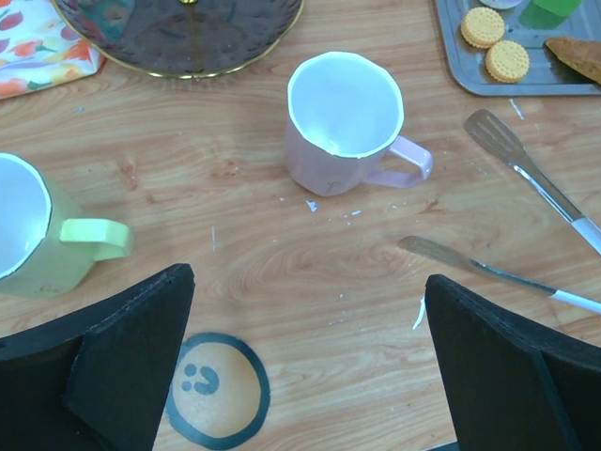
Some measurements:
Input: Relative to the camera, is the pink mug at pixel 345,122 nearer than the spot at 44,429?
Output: Nope.
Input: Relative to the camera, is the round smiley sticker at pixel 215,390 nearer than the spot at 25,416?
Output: Nope.
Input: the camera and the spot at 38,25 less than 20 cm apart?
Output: Nope.
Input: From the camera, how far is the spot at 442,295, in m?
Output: Roughly 0.128 m.
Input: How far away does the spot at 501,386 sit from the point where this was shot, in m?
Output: About 0.087 m from the camera.
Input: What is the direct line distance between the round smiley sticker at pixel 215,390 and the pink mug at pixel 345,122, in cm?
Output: Close to 24.9 cm.
